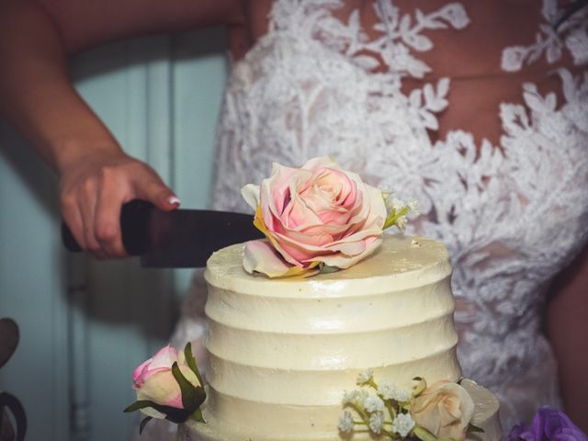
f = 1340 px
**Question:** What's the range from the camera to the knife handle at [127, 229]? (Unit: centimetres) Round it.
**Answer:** 128 centimeters

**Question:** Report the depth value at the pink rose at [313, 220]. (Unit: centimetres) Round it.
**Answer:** 91 centimeters

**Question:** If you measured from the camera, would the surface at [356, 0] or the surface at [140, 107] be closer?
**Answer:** the surface at [356, 0]

